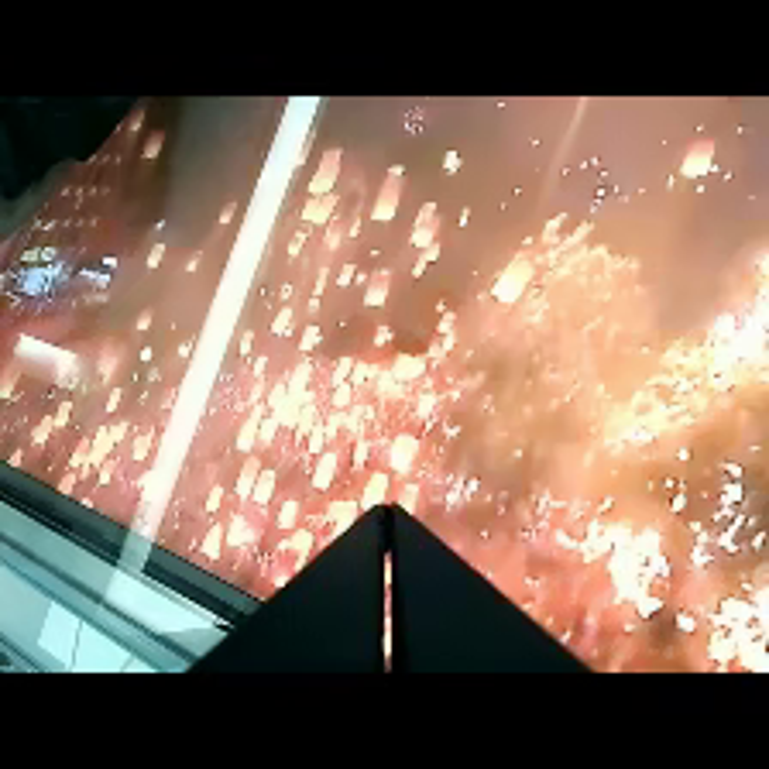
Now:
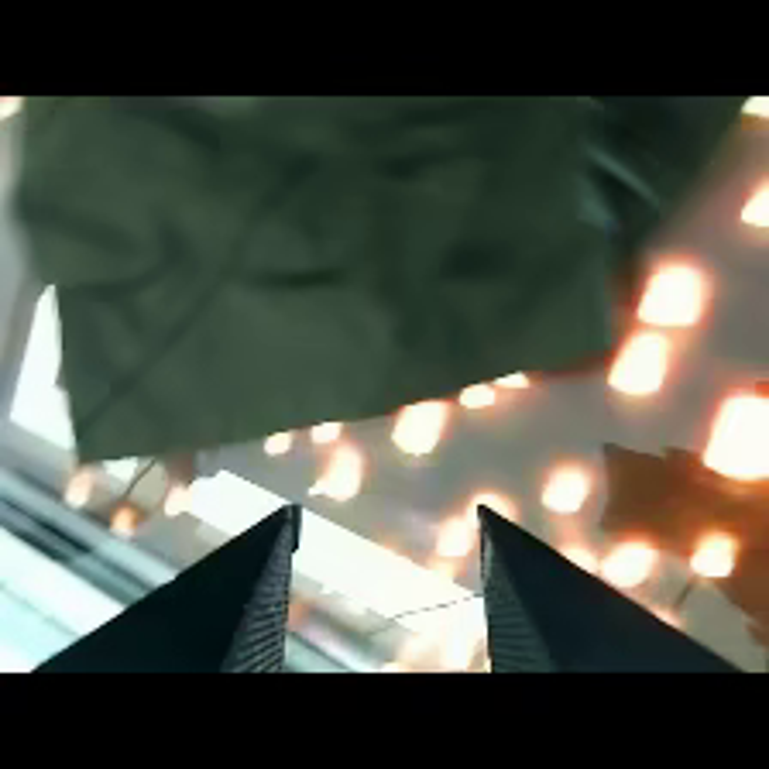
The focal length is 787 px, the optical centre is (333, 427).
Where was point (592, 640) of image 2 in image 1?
on the gripper
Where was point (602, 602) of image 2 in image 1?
on the gripper
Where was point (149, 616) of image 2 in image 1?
on the gripper
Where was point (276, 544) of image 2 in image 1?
on the gripper
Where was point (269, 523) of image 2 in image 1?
on the gripper
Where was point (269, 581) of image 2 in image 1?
on the gripper
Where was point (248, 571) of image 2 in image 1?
on the gripper
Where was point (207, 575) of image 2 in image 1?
on the gripper
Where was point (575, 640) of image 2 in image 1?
on the gripper
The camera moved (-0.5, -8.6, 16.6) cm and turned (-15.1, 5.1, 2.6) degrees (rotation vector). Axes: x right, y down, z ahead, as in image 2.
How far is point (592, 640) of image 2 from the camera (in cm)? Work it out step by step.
Match in image 1: it moves with the camera, so can't triangulate
Depth ≈ 10.8 cm
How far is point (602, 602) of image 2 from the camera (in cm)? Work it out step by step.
Match in image 1: it moves with the camera, so can't triangulate
Depth ≈ 12.0 cm
